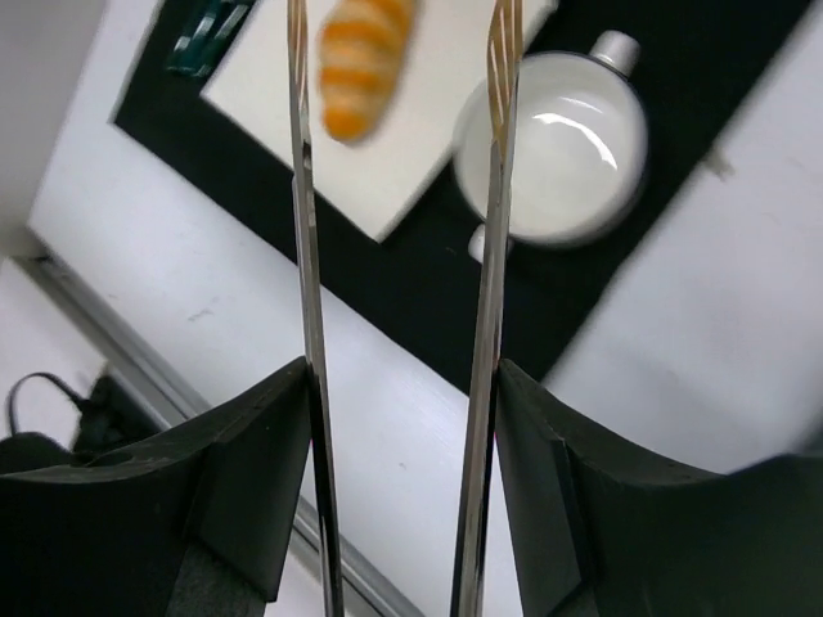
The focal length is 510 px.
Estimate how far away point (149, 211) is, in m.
0.480
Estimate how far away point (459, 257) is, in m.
0.353
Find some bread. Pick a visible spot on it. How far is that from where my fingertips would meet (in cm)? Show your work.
Where the fingertips would meet: at (403, 369), depth: about 14.9 cm
Bread: at (364, 35), depth: about 33.9 cm
Forward = object depth - fingertip depth = 33.9 - 14.9 = 19.0 cm
Right of the fingertips: about -3.4 cm
Down from the fingertips: about -20.1 cm
Distance = sqrt(forward^2 + right^2 + down^2) = sqrt(19.0^2 + (-3.4)^2 + (-20.1)^2) = 27.9 cm
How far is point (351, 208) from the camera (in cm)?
37.7
